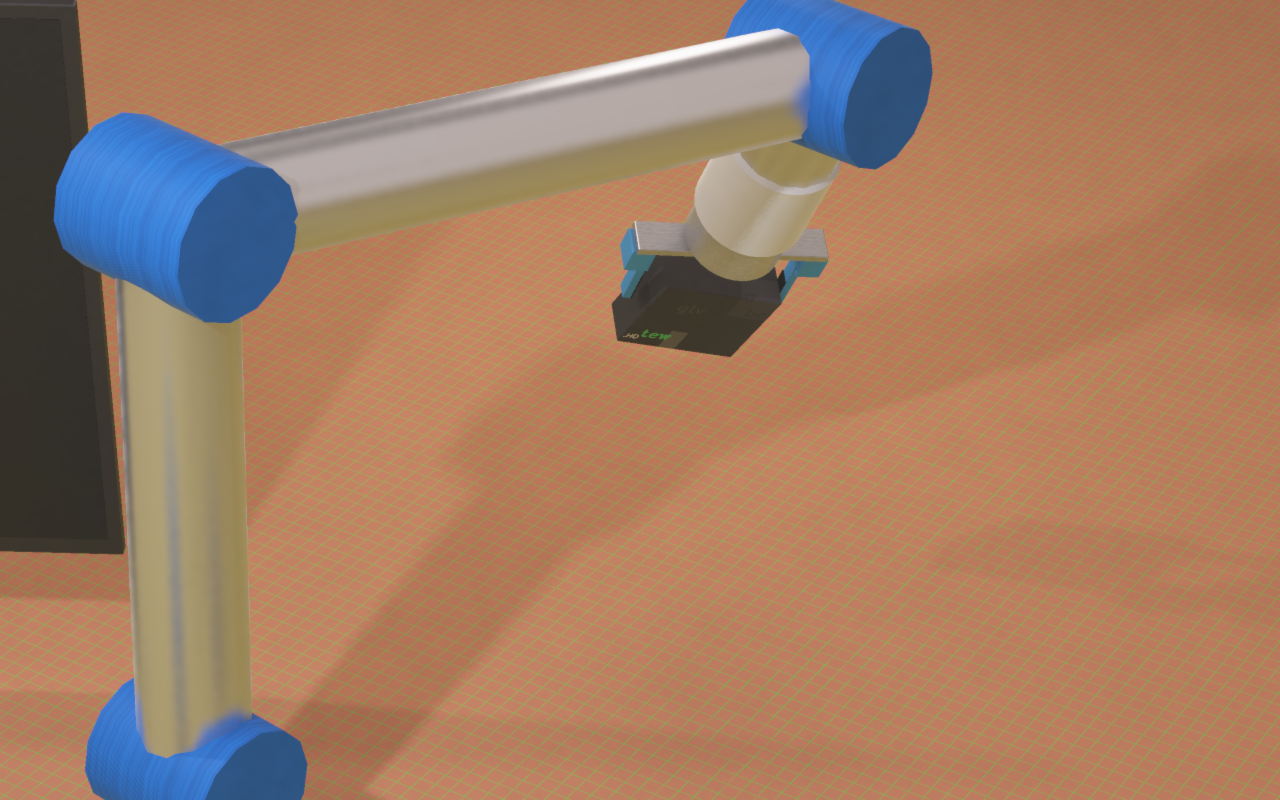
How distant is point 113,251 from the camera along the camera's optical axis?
1.800 m

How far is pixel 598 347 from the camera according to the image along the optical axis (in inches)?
102.29

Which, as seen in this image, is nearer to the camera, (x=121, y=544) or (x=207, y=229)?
(x=207, y=229)

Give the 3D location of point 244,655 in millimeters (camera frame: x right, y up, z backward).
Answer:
(-222, -144, -1951)

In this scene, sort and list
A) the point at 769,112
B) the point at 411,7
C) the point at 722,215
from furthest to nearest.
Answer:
the point at 411,7 → the point at 722,215 → the point at 769,112

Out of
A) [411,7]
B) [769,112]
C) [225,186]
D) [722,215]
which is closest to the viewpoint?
[225,186]

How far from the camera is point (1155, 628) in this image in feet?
7.529

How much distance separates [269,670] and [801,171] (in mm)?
494

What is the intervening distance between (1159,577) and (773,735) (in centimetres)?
32.0

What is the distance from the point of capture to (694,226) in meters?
2.161

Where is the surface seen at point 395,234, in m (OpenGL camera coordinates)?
(-0.193, 0.131, -2.744)

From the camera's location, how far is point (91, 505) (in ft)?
7.059

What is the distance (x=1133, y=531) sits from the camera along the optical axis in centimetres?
239.2

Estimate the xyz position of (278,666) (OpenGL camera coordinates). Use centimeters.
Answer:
(-23.5, -17.3, -225.4)

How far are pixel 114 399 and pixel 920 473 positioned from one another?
589 millimetres

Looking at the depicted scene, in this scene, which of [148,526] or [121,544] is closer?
[148,526]

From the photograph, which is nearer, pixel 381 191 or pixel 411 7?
pixel 381 191

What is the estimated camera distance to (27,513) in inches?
84.91

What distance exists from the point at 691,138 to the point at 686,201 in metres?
0.833

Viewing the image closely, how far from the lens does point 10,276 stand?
6.782 feet

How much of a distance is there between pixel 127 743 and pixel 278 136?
37.5 cm

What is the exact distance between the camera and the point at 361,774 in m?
2.159
